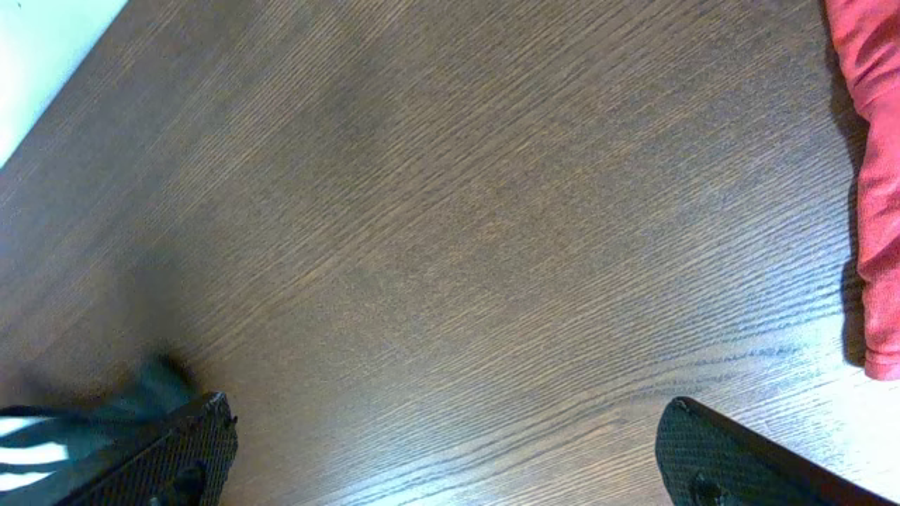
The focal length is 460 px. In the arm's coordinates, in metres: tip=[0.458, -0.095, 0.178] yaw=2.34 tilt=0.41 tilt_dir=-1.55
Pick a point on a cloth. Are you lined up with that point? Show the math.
Cloth: pixel (861, 40)
Where the gripper would land: (542, 265)
Gap right in the picture: about 0.135 m
Gap up in the picture: about 0.111 m
Picture right, in the arm's axes = (cos(yaw), sin(yaw)) = (cos(2.34), sin(2.34)) = (-0.696, 0.718)
Picture up, in the arm's axes = (-sin(yaw), cos(yaw)) = (-0.718, -0.696)
Move = gap right * picture right + gap up * picture up = 0.135 * (-0.696, 0.718) + 0.111 * (-0.718, -0.696) = (-0.174, 0.020) m
Goal = tip + move = (0.458, -0.095) + (-0.174, 0.020) = (0.284, -0.075) m
Distance to move = sqrt((-0.174)^2 + 0.020^2) = 0.175 m
Lined up (within 0.02 m)? 0.175 >= 0.02, so no
